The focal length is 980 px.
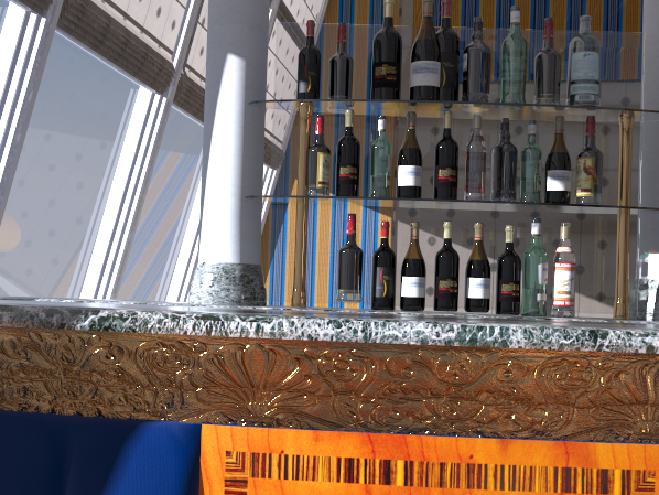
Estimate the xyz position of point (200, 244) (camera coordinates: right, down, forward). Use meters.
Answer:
(-0.37, -0.01, 2.76)

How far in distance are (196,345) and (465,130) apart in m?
1.62

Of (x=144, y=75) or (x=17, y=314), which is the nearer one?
(x=17, y=314)

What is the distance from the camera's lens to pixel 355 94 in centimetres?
281

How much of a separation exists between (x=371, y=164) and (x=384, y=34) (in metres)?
0.35

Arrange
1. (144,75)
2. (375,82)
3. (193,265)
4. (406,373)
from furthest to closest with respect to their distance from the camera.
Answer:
(193,265) → (144,75) → (375,82) → (406,373)

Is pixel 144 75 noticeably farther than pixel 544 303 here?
Yes

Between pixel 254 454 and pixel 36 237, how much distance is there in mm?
25799

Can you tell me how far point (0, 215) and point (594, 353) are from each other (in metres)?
2.96

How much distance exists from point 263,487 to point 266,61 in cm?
165

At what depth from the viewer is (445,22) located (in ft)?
8.88

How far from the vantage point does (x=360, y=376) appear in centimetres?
138

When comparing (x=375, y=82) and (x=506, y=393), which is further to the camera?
(x=375, y=82)

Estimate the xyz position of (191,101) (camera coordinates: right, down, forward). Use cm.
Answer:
(-80, -84, 561)

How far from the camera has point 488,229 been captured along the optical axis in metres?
2.81

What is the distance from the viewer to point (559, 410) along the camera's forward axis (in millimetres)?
1415

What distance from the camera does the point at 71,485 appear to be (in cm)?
144

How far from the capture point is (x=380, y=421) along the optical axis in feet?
4.66

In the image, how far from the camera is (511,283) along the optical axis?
2.66m

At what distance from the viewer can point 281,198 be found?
265 centimetres

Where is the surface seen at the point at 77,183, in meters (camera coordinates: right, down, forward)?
(-7.00, -1.78, 26.82)

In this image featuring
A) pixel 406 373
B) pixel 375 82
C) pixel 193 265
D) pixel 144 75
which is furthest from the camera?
pixel 193 265

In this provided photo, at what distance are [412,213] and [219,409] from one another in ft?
4.80
